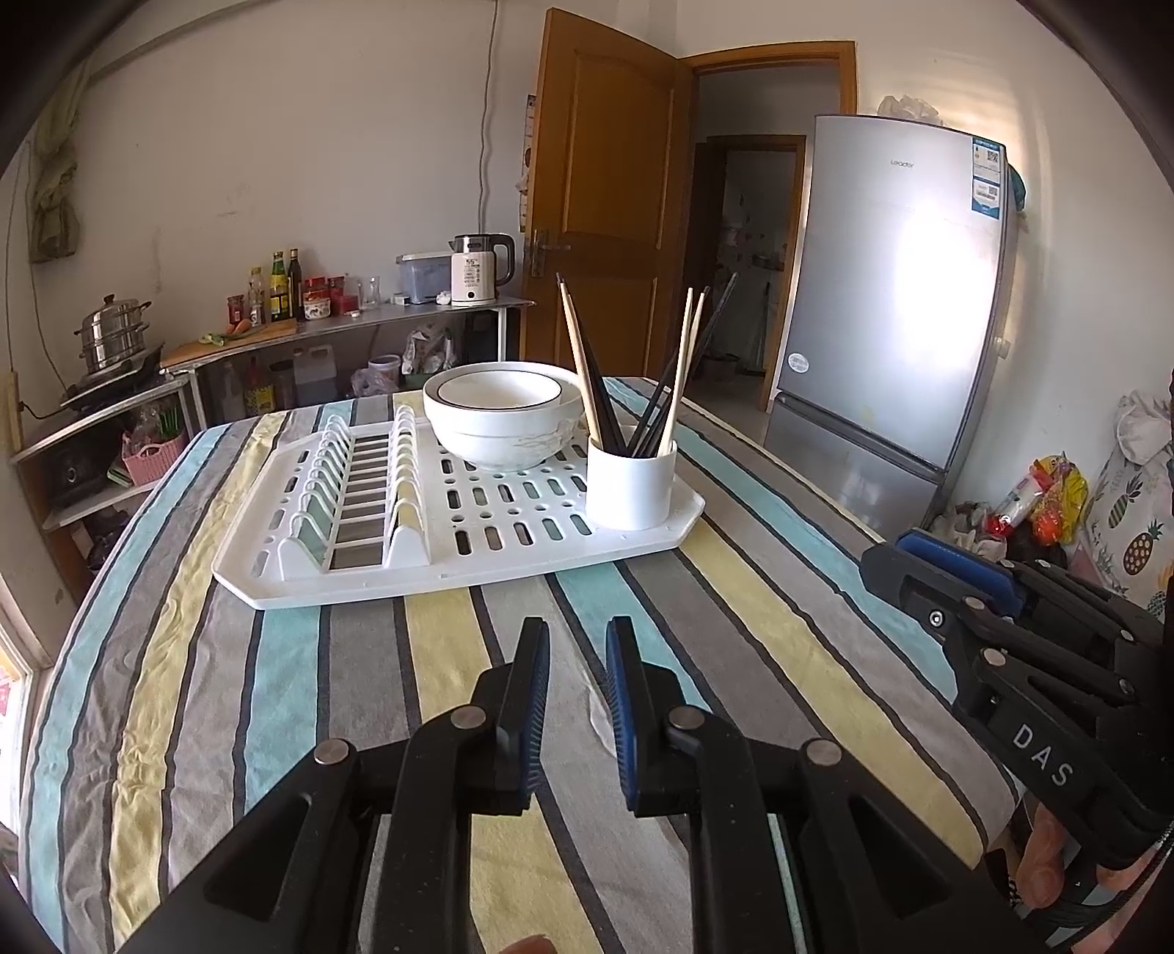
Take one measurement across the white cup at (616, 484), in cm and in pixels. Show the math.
Physical size ≈ 6.4 cm
Edges: (587, 483), (671, 487)
Size in pixels = √((671 - 587)² + (487 - 483)²) = 84 px
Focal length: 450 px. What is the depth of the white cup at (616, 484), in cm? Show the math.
Distance from the camera = focal length × physical size / size in pixels = 450 × 6.4 / 84 = 34.3 cm
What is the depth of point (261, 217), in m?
1.01
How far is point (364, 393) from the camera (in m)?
1.46
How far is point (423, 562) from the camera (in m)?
0.29
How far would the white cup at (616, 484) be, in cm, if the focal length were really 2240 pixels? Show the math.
Distance from the camera = focal length × physical size / size in pixels = 2240 × 6.4 / 84 = 170.7 cm
